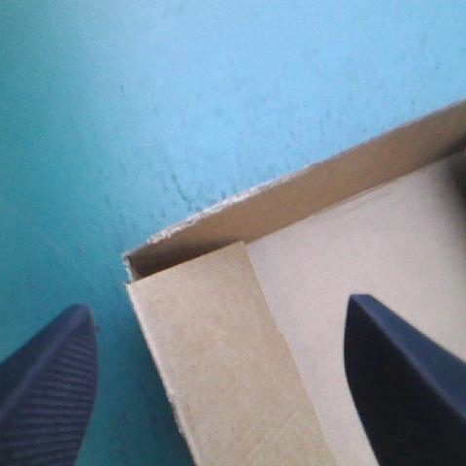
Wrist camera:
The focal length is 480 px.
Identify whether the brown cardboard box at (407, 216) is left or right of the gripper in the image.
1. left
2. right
2. right
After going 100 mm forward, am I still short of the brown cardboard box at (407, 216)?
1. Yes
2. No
1. Yes
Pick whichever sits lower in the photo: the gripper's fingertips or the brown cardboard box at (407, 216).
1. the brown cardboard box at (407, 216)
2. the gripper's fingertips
2. the gripper's fingertips
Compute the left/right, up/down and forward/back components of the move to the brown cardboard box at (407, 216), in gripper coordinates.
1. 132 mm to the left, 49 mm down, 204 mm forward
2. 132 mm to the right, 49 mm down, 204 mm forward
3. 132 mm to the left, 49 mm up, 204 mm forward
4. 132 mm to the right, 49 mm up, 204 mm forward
2. 132 mm to the right, 49 mm down, 204 mm forward
